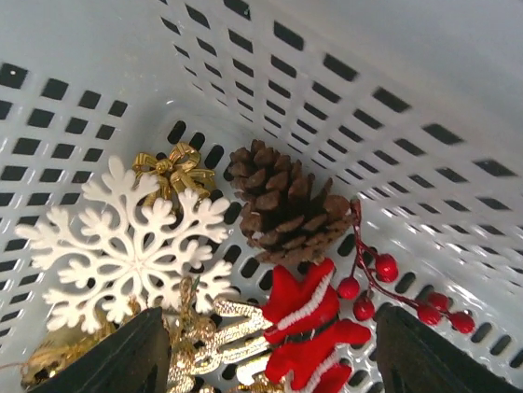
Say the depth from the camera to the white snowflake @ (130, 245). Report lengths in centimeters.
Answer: 14.3 cm
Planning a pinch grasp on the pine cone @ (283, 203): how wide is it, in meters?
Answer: 0.031 m
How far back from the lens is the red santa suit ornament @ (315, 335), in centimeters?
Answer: 14.1 cm
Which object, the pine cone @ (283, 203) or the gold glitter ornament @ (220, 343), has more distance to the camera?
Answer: the gold glitter ornament
